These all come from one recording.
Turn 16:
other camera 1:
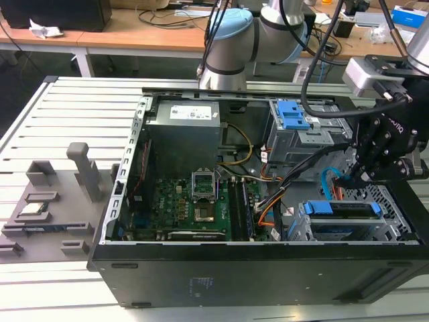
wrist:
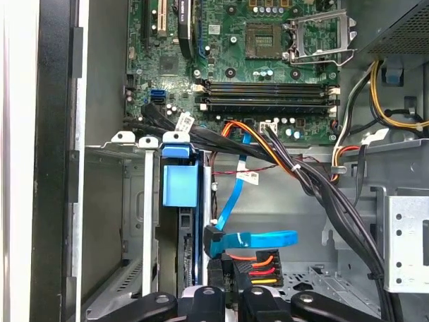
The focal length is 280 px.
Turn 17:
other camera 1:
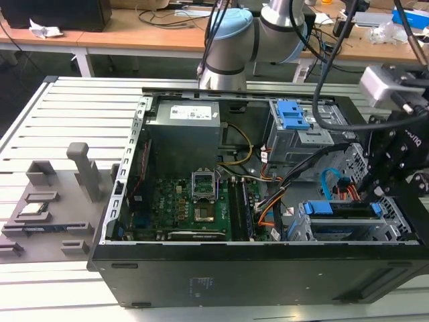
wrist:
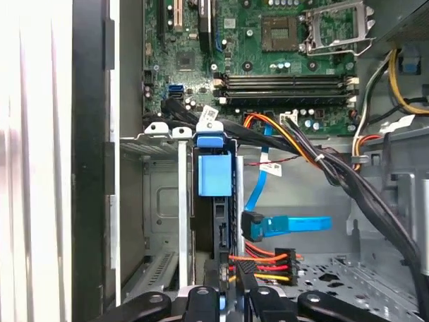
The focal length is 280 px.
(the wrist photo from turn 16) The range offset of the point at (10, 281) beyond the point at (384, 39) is 2.4 inches.
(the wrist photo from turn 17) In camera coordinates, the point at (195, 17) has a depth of 12.9 inches.
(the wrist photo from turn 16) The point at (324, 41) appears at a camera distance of 12.9 inches.
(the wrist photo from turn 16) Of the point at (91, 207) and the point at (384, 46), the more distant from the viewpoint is the point at (384, 46).
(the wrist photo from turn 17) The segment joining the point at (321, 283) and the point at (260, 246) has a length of 3.2 inches.
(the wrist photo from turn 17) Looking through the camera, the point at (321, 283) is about 10.8 inches away.
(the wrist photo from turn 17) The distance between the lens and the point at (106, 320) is 3.5 inches.
